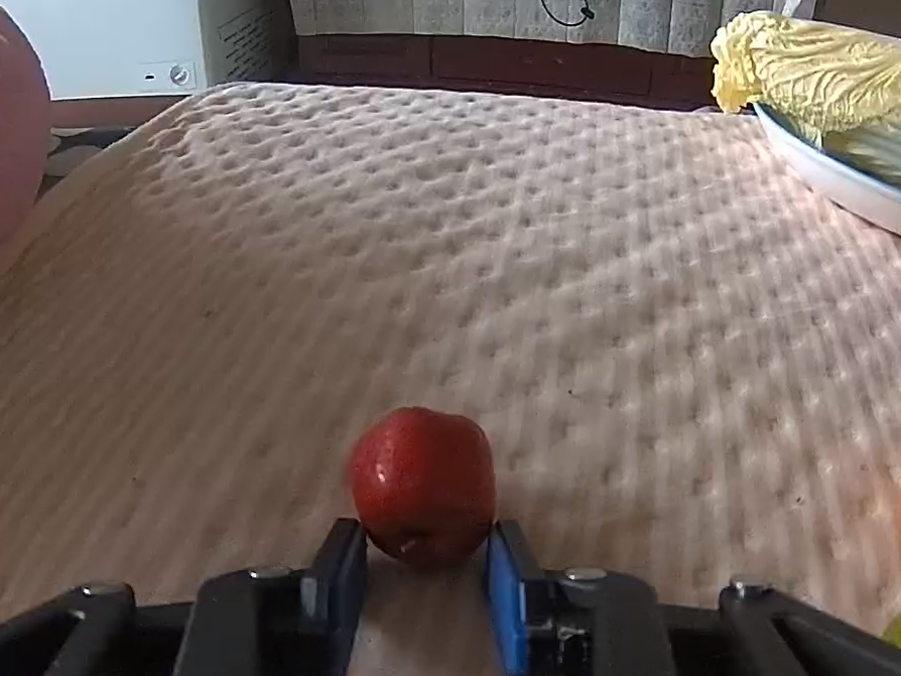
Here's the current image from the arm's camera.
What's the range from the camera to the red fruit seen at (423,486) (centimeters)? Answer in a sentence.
From the lens, the red fruit seen at (423,486) is about 14.9 cm away.
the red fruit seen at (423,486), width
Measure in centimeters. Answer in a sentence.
The estimated width of the red fruit seen at (423,486) is 3.0 cm.
